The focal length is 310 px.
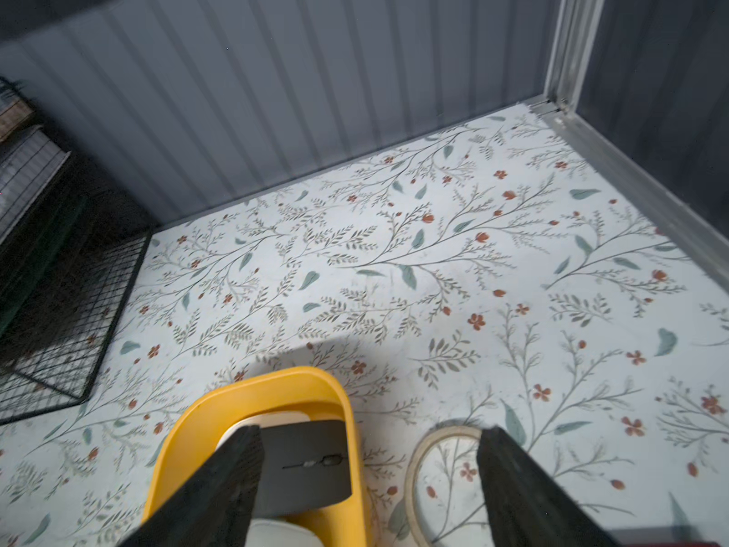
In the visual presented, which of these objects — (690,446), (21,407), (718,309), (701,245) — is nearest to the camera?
(690,446)

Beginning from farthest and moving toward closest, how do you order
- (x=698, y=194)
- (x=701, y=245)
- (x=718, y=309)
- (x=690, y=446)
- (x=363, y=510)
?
(x=698, y=194), (x=701, y=245), (x=718, y=309), (x=690, y=446), (x=363, y=510)

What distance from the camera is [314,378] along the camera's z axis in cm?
25.9

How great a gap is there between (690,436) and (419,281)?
0.805 feet

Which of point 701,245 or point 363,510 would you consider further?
point 701,245

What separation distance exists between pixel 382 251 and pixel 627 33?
0.403m

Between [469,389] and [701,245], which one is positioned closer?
[469,389]

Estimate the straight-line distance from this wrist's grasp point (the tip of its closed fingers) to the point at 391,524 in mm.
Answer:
199

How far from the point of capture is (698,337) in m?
0.254

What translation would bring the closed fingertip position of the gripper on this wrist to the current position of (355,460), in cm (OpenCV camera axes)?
(-0.9, 7.1, 11.6)

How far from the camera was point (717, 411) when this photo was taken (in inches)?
8.88

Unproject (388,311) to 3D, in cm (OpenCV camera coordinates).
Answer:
(2.7, 3.9, 34.7)

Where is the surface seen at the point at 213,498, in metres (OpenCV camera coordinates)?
(-0.033, 0.046, 0.069)

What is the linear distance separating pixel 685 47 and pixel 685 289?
0.805 feet

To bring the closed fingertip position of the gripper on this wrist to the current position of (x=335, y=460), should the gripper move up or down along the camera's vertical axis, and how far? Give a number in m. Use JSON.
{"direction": "down", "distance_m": 0.091}

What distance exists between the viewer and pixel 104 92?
42.9cm

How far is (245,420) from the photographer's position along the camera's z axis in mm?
292

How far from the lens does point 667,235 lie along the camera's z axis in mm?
310

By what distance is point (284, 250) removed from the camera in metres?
0.445

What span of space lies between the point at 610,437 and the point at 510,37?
0.496 metres

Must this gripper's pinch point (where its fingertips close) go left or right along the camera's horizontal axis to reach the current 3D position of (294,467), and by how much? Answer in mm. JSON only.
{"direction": "left", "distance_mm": 58}

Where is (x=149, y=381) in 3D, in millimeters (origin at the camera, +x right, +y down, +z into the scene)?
(-259, 122, 380)

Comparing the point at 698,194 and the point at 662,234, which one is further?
the point at 698,194

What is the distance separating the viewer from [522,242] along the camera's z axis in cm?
34.9

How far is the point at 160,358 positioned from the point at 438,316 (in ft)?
1.142

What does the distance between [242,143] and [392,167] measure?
0.823 feet

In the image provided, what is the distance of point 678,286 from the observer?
0.280m
